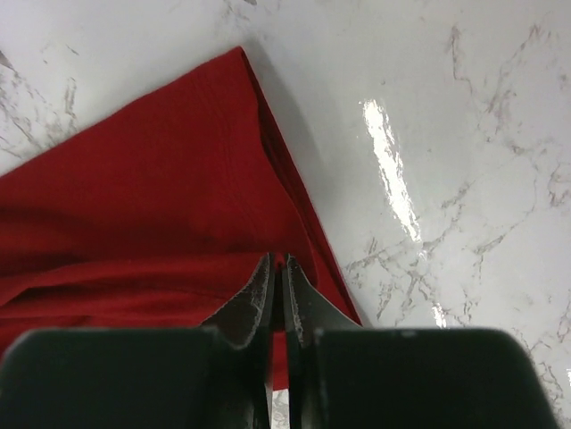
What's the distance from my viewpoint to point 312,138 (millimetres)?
171 mm
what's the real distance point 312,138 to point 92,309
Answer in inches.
6.4 in
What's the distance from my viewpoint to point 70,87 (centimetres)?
17.4 cm
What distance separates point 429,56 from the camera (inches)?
5.9 in
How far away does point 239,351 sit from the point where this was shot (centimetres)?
5.3 cm
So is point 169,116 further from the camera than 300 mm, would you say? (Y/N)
N
